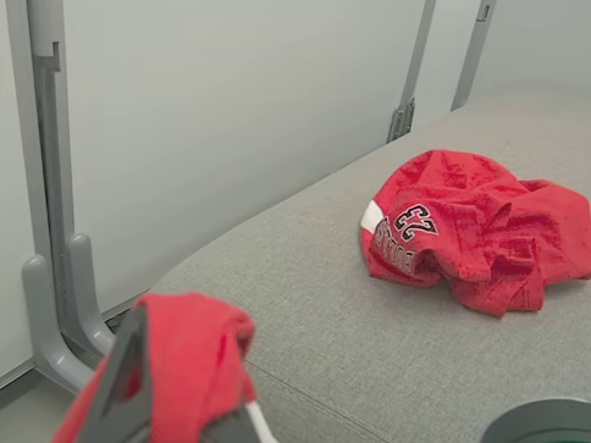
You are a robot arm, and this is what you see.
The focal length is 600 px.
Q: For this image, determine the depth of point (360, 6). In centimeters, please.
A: Somewhere near 127 centimeters.
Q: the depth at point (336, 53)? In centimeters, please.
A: Close to 125 centimeters.
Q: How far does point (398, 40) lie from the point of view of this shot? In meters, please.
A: The camera is 1.48 meters from point (398, 40).
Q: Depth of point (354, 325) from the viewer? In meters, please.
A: Close to 0.50 meters.
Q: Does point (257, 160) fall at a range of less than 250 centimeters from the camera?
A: Yes
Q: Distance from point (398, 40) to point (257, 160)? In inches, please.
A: I get 21 inches.
